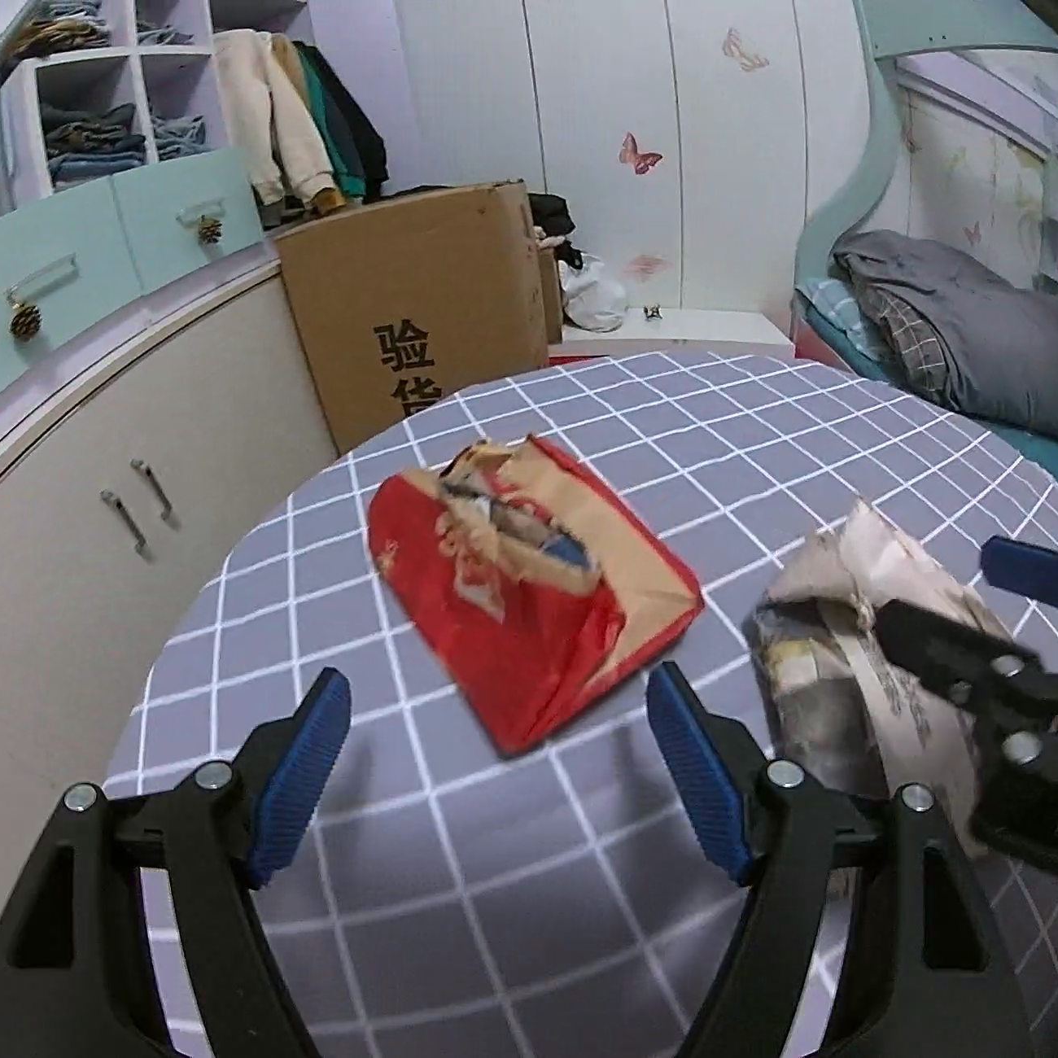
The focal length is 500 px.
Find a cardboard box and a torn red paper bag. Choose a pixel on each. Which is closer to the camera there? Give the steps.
Cardboard box: pixel (428, 309), depth ≈ 82.8 cm
Torn red paper bag: pixel (534, 587), depth ≈ 13.2 cm
Depths: 13.2 < 82.8
Answer: torn red paper bag
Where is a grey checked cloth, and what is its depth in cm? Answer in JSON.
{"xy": [697, 424], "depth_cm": 26.7}
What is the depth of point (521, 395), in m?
0.316
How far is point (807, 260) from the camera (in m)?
1.127
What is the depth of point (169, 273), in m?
0.640
